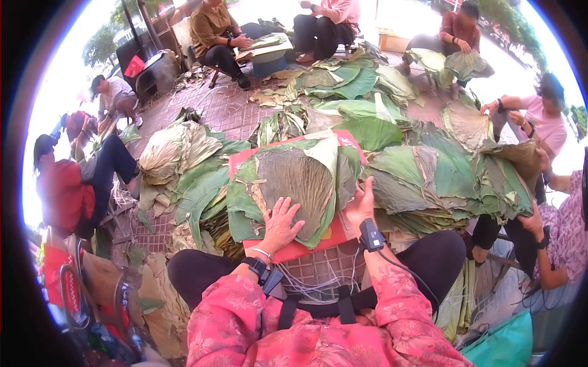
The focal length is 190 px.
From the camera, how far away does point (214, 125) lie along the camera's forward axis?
3.481ft

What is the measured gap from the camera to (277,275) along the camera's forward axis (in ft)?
1.309

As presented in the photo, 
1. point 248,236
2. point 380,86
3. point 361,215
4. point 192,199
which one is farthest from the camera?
point 380,86

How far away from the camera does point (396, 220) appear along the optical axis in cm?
52.4

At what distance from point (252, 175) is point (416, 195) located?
19.54 inches

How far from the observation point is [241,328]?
10.99 inches

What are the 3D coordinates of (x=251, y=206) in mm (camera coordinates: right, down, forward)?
(-174, 49, 529)

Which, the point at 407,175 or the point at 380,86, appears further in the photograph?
the point at 380,86

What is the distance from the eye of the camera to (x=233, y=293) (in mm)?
297

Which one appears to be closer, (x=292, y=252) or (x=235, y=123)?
(x=292, y=252)

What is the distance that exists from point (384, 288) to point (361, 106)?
872 millimetres

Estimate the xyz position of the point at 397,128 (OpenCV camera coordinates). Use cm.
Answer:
(36.9, -26.1, 71.7)

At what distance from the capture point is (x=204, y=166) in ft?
2.873

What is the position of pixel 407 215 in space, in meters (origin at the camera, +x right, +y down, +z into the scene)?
(0.294, 0.082, 0.515)

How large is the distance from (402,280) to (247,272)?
318 mm

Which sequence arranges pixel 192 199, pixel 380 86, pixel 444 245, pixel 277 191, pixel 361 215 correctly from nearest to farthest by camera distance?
pixel 444 245
pixel 361 215
pixel 277 191
pixel 192 199
pixel 380 86

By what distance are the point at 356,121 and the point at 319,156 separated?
34.1 cm

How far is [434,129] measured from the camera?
898 mm

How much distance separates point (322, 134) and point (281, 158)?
0.607ft

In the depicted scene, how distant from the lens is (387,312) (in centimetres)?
26.1

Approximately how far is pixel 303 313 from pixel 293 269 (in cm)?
35.7

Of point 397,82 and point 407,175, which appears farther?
point 397,82

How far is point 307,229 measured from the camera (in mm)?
500
